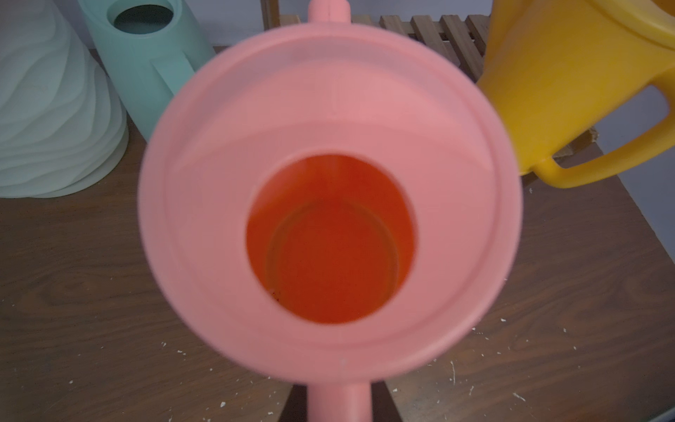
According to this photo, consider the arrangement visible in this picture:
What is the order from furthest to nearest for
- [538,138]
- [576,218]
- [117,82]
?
[576,218], [117,82], [538,138]

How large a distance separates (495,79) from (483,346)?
0.319m

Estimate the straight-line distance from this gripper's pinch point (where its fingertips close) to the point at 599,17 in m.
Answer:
0.222

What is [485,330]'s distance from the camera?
0.347 meters

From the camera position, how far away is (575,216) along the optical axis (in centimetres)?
45.7

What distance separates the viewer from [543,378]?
1.105 ft

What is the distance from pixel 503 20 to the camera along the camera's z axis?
18.9cm

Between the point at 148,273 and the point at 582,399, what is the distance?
2.001 ft

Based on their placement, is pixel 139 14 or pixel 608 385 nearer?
pixel 139 14

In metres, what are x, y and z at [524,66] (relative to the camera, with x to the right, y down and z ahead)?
(0.135, -0.109, 0.171)

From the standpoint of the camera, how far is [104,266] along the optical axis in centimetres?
28.1

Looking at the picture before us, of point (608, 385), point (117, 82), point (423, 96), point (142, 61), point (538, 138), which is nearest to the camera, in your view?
point (423, 96)

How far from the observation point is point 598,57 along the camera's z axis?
5.62 inches

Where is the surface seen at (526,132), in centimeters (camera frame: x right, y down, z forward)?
(15.5, -7.3, 19.4)

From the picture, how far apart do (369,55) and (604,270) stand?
60.9 centimetres

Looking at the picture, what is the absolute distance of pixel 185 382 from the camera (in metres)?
0.255

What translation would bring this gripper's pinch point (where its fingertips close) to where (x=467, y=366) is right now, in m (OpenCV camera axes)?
(0.177, 0.128, 0.228)

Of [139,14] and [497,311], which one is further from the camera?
[497,311]

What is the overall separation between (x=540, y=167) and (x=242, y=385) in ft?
1.203

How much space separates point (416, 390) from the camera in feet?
0.986

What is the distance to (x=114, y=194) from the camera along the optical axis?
0.313 metres

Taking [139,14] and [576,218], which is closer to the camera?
[139,14]

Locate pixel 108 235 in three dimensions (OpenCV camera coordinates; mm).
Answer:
(-286, 10, 295)

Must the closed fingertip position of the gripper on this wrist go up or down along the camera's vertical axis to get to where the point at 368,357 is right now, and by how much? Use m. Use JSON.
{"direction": "up", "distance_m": 0.025}

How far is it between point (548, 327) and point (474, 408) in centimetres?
17.9

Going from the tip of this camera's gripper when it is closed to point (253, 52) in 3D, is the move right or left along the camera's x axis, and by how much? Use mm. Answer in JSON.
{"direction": "left", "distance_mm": 22}

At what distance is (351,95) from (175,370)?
32.0 cm
